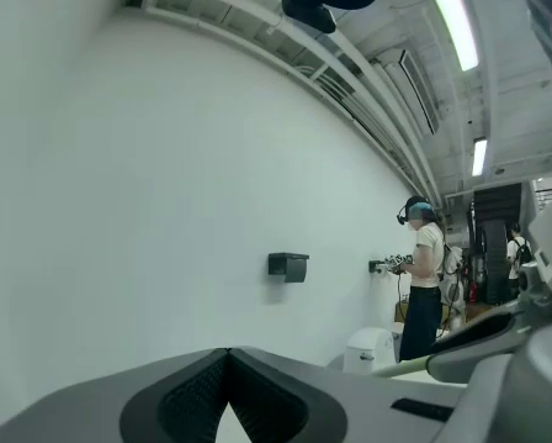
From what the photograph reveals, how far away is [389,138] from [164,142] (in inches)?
100.35

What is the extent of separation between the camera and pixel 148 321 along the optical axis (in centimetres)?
46.4

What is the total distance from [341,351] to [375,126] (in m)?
2.263

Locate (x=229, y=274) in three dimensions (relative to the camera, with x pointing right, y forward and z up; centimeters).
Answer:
(-18.1, 70.4, -21.1)

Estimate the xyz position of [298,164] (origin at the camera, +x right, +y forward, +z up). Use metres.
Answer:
(0.141, 1.146, 0.341)

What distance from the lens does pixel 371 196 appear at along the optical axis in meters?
1.808

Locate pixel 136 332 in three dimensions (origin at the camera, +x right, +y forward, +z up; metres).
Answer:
(-0.450, 0.427, -0.358)

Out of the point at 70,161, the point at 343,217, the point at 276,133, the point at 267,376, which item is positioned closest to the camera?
the point at 267,376

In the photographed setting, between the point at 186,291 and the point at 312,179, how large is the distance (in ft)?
3.199

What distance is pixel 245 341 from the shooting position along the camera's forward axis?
675mm

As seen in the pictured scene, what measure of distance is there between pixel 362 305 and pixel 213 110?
5.373ft

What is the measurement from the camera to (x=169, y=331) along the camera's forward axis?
1.636 feet

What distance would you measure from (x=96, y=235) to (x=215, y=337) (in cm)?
57.5

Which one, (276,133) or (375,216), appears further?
(375,216)

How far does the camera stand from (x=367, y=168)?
1910 mm

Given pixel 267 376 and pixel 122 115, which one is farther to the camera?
pixel 122 115

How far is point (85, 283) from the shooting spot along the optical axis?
1.207ft

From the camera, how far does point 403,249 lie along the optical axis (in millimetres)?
2330

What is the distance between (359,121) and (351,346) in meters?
2.141

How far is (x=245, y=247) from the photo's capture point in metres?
0.781

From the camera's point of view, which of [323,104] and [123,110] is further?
[323,104]

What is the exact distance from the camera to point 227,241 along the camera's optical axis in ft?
2.403

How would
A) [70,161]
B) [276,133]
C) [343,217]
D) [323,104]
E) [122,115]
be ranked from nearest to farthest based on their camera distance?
[70,161] → [122,115] → [276,133] → [343,217] → [323,104]
